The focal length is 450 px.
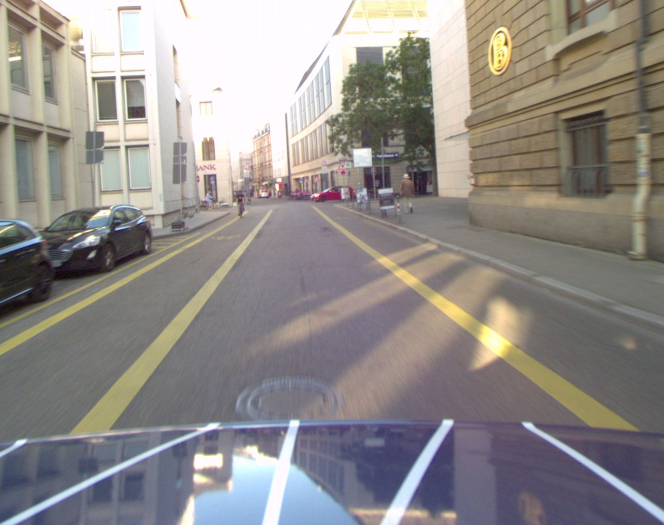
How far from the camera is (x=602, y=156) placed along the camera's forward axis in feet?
29.1

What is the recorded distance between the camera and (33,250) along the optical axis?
703 centimetres

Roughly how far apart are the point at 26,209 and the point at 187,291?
10.3m

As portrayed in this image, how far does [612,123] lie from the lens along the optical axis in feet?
27.0

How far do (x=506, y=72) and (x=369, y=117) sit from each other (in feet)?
91.8

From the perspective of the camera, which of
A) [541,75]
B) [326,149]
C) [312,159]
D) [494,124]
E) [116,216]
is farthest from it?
[312,159]

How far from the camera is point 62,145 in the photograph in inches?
650

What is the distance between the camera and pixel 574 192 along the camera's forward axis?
9573mm

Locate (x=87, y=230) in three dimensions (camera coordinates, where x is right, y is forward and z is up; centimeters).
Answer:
(-570, 1010, 76)

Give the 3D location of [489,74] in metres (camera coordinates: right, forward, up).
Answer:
(4.34, 12.43, 5.29)

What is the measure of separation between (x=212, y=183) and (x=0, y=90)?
34.9 meters

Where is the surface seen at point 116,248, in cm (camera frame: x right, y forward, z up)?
(-496, 1009, 35)

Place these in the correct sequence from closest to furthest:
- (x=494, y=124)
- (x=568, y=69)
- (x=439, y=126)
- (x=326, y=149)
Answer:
(x=568, y=69), (x=494, y=124), (x=439, y=126), (x=326, y=149)

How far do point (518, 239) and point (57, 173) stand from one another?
635 inches

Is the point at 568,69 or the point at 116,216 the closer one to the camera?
the point at 568,69

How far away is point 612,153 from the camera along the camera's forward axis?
8155 mm

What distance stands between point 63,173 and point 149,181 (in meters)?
4.15

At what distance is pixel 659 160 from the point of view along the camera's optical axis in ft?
23.8

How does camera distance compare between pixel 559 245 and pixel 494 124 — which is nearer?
pixel 559 245

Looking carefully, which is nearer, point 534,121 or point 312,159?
point 534,121

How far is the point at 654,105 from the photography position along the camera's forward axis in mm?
7056

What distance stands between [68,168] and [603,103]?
1752cm

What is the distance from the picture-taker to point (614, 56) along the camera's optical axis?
7.96m
